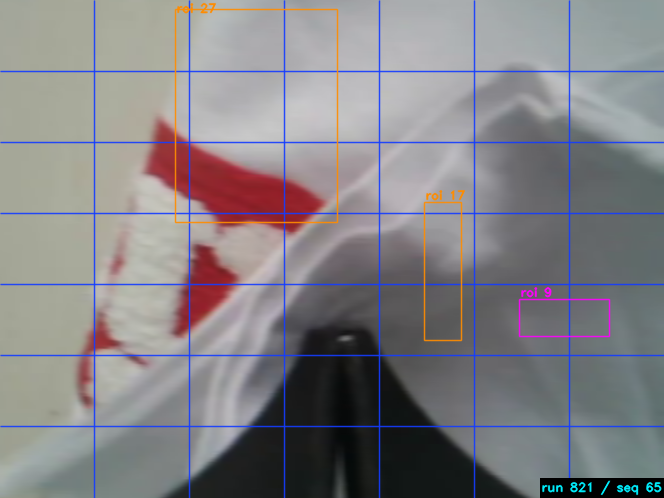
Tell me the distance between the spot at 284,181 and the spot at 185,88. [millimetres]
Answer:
38
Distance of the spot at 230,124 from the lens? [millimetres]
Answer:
140
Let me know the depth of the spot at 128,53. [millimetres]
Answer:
168
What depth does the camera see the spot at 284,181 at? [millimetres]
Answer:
134
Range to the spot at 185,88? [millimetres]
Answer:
142
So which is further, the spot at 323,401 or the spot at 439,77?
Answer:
spot at 439,77
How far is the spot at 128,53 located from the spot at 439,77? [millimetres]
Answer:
98
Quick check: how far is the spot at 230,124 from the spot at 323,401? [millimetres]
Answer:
81
